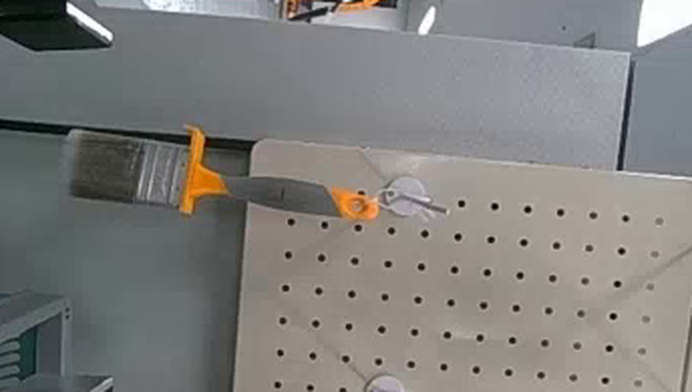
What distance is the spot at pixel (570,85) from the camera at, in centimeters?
about 41.1 cm
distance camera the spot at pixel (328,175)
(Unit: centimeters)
about 37.4 cm
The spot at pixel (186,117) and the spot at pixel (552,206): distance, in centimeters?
about 33.4 cm
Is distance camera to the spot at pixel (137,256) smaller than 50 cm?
yes
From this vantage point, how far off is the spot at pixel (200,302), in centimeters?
about 39.5 cm
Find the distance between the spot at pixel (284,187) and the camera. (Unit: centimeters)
about 30.7 cm
